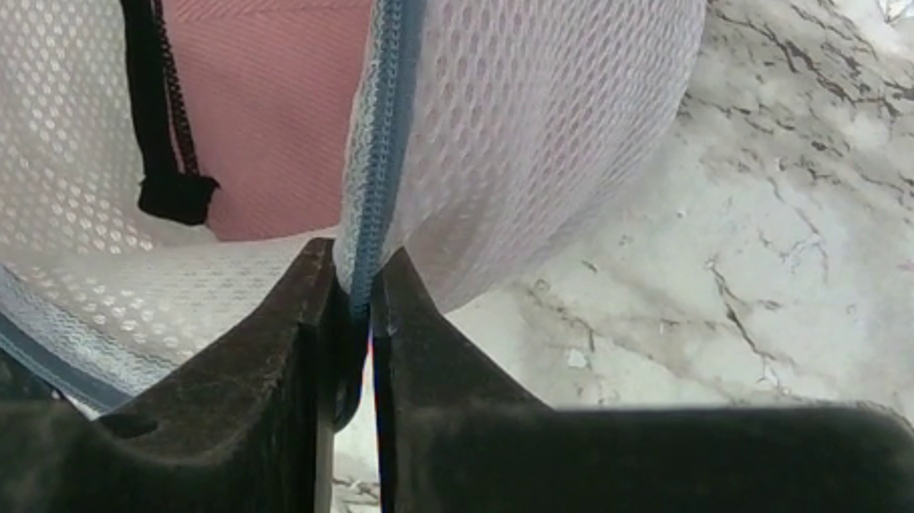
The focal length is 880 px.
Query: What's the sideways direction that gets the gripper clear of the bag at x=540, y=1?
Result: left
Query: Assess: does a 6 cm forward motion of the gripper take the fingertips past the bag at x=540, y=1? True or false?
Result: true
